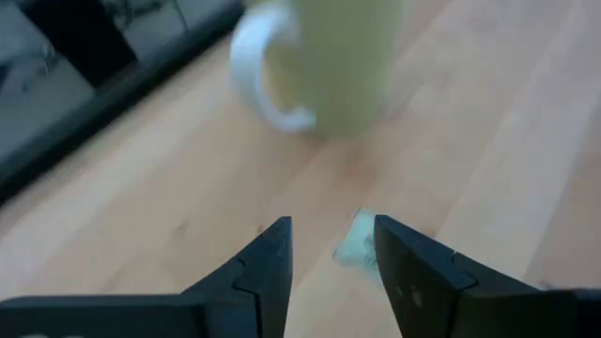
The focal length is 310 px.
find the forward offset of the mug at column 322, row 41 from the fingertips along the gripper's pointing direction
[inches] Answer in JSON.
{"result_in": 2.6}
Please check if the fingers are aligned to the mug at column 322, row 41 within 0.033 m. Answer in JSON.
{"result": false}
